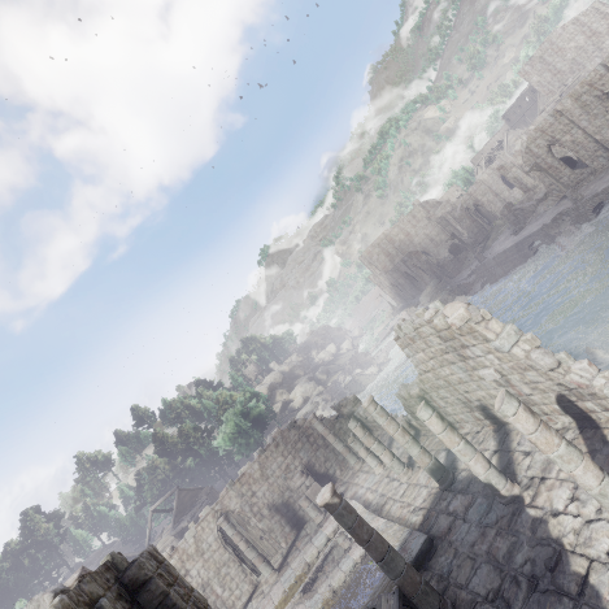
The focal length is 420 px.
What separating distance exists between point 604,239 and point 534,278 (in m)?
7.15

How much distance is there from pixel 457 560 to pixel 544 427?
18.3ft

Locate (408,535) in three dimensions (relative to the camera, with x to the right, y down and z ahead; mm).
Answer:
(3404, 7423, 14409)

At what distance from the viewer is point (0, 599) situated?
78615 mm

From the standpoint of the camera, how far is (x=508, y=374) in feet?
41.1

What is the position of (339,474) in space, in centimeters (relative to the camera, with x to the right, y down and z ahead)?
(220, 1036, 2706)

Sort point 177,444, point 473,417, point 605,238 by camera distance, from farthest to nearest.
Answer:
point 177,444 > point 605,238 > point 473,417

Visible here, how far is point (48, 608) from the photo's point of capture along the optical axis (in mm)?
4656

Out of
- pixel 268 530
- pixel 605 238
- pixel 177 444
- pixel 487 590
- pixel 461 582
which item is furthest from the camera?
pixel 177 444

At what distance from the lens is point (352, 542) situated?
19.1 m

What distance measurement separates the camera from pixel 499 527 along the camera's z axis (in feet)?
37.8

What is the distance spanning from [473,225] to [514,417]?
56.6 meters

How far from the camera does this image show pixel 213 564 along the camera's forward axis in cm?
2453

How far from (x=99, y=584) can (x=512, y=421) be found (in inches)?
301

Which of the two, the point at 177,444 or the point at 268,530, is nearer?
the point at 268,530

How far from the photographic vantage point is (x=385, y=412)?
50.6ft

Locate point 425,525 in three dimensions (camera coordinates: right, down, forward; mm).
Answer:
(4041, 7242, 14683)

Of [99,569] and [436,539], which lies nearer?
[99,569]

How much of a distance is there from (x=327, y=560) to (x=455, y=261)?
1867 inches

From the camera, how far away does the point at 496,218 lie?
60189 mm

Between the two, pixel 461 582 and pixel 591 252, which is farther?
pixel 591 252

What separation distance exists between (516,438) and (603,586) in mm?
5687

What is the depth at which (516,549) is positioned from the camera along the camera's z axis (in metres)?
10.5
